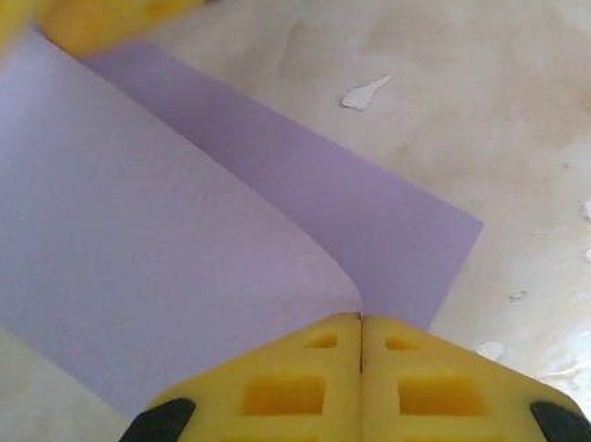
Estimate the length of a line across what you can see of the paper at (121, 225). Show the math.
True span: about 7.7 cm
Edge pixels: (34, 346), (183, 140)
Apparent span = sqrt((183 - 34)^2 + (346 - 140)^2) = 254 px
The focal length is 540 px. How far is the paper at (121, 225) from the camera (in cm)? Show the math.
Distance = focal length * true span / apparent span = 540 * 7.7 / 254 = 16.4 cm
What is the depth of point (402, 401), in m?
0.07
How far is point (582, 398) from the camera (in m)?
0.14
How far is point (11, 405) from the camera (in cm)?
16.0
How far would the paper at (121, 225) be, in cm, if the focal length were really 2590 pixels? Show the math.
Distance = focal length * true span / apparent span = 2590 * 7.7 / 254 = 78.5 cm
